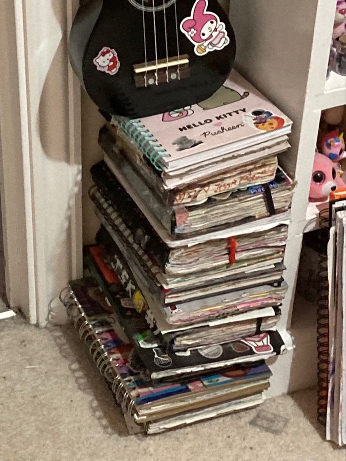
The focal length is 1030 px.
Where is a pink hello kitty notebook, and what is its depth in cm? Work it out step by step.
Location: (208, 126)
Opposite edges: (133, 141), (280, 110)
Size in the image = √((280 - 133)² + (141 - 110)²) = 150 px
Physical size ≈ 16.8 cm
Distance from the camera = focal length · physical size / size in the image = 1030 · 16.8 / 150 = 115.4 cm
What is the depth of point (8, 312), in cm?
144.2
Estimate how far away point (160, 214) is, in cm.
116.6
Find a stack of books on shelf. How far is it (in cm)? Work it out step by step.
Location: (188, 259)
Opposite edges: (160, 431), (233, 70)
Size in the image = √((233 - 160)² + (431 - 70)²) = 368 px
Physical size ≈ 43.9 cm
Distance from the camera = focal length · physical size / size in the image = 1030 · 43.9 / 368 = 122.9 cm
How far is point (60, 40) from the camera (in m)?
1.223
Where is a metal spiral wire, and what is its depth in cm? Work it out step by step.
Location: (322, 320)
Opposite edges: (322, 424), (324, 211)
Size in the image = √((324 - 322)² + (424 - 211)²) = 213 px
Physical size ≈ 26.4 cm
Distance from the camera = focal length · physical size / size in the image = 1030 · 26.4 / 213 = 127.7 cm
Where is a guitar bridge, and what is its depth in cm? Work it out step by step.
Location: (161, 71)
Opposite edges: (133, 77), (189, 65)
Size in the image = √((189 - 133)² + (77 - 65)²) = 57 px
Physical size ≈ 6.5 cm
Distance from the camera = focal length · physical size / size in the image = 1030 · 6.5 / 57 = 117.5 cm
